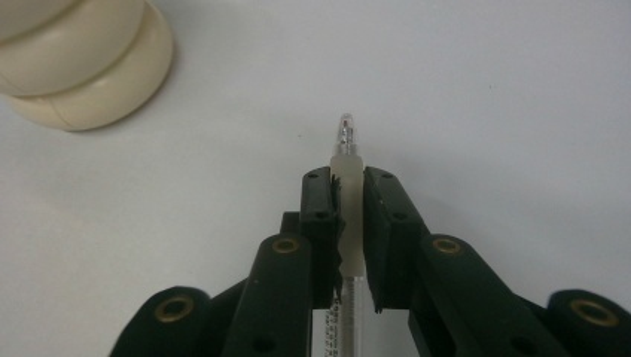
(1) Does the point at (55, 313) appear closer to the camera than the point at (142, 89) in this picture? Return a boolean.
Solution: True
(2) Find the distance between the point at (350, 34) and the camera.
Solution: ~21 cm
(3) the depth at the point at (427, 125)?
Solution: ~18 cm
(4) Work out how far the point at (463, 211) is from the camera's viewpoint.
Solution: ~15 cm
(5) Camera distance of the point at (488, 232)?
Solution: ~15 cm
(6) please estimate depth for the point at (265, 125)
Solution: ~19 cm
